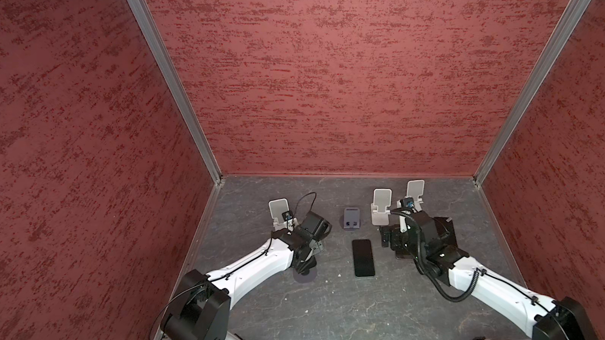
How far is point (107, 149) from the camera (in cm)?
67.1
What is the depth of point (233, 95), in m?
0.968
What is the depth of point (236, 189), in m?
1.185
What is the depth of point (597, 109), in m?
0.709
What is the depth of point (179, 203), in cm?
100.0
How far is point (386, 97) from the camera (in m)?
0.966
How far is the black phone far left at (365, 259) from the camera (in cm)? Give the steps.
Endpoints: (365, 242), (365, 276)
Physical size ≈ 12.6 cm
Size in pixels = 276 - 242 = 34 px
Focal length ≈ 270 px
Distance = focal length × physical size / size in pixels = 270 × 12.6 / 34 = 100.1 cm
